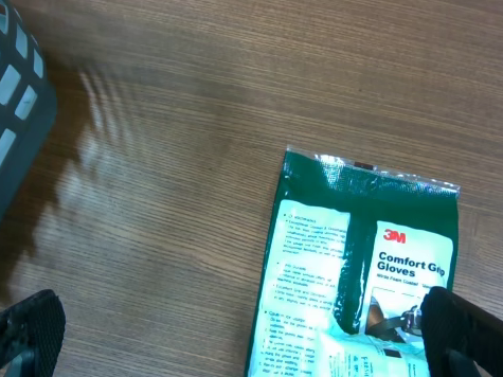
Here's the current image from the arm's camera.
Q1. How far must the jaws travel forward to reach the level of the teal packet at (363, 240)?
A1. Roughly 5.3 inches ahead of the tips.

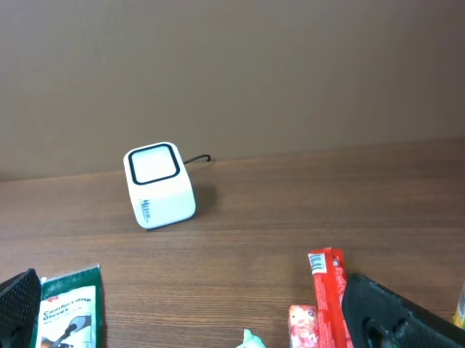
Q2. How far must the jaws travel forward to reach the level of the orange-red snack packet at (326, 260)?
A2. Roughly 6.5 inches ahead of the tips.

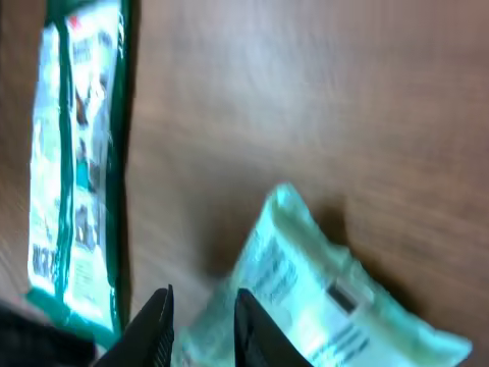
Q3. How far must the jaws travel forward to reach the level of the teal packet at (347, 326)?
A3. Roughly 0.3 inches ahead of the tips.

